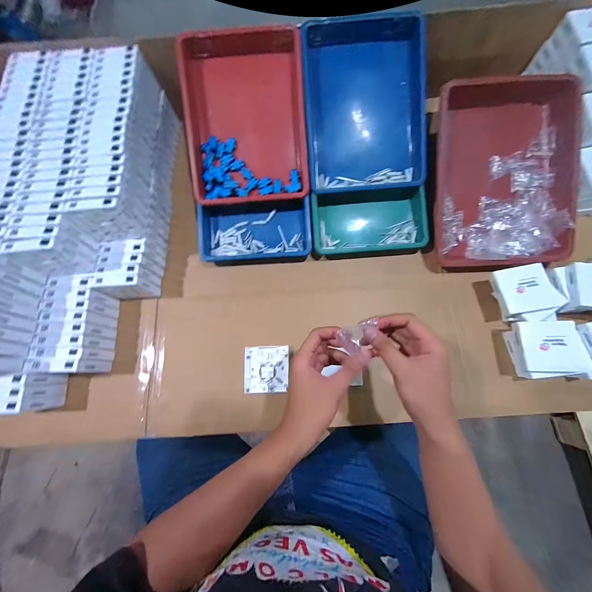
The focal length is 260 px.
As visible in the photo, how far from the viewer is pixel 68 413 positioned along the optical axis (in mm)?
489

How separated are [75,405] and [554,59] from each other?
1.18m

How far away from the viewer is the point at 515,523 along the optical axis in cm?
107.4

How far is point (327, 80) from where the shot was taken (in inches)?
20.94

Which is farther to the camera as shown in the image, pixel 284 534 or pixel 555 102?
pixel 555 102

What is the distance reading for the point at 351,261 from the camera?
2.058ft

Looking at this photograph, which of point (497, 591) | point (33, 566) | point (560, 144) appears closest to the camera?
point (497, 591)

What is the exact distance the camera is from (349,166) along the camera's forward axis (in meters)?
0.57

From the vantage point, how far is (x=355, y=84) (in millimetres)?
537

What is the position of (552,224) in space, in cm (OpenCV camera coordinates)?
(51.4, -14.3, 51.4)

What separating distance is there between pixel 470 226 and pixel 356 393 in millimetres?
429

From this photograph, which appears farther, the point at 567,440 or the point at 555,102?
the point at 567,440

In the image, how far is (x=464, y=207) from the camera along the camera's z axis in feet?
1.78

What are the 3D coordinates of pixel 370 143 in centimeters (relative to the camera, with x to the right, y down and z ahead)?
(16.2, -33.5, 56.3)

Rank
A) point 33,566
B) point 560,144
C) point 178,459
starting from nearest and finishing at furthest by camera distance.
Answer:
1. point 178,459
2. point 560,144
3. point 33,566

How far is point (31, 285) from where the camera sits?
1.491ft

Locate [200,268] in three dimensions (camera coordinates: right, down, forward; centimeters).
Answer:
(-21.5, -6.2, 57.7)

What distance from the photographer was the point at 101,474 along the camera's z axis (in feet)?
3.60

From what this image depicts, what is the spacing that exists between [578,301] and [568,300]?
0.057 ft

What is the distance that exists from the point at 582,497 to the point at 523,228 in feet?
4.18

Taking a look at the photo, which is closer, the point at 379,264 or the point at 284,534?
the point at 284,534

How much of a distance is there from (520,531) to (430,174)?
150.1 cm

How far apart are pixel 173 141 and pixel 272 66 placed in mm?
300
